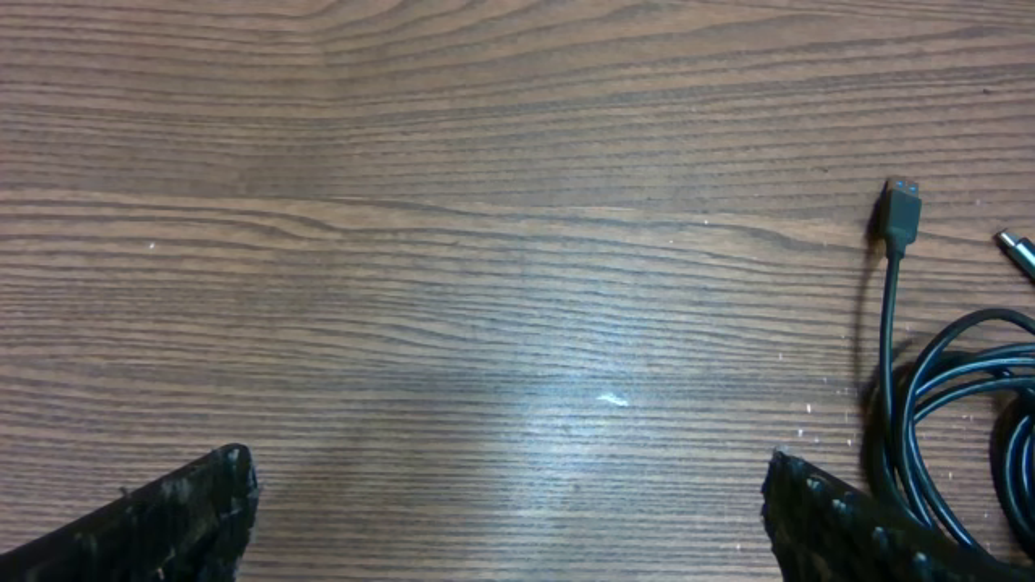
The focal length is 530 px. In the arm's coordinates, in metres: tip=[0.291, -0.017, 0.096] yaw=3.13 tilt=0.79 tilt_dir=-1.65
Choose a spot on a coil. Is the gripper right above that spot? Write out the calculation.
Coil: at (946, 380)
Going straight down, the gripper lands at: (495, 473)
Error right in the image ≈ 0.177 m
Error up in the image ≈ 0.036 m
Image right, in the arm's axes = (cos(yaw), sin(yaw)) = (cos(3.13), sin(3.13)) = (-1.000, 0.012)
Image up, in the arm's axes = (-sin(yaw), cos(yaw)) = (-0.012, -1.000)
Move = error right * image right + error up * image up = 0.177 * (-1.000, 0.012) + 0.036 * (-0.012, -1.000) = (-0.177, -0.034) m
Target = tip + move = (0.291, -0.017) + (-0.177, -0.034) = (0.114, -0.051) m
Distance to move = sqrt((-0.177)^2 + (-0.034)^2) = 0.180 m
Lined up (within 0.02 m)? 0.180 >= 0.02, so no
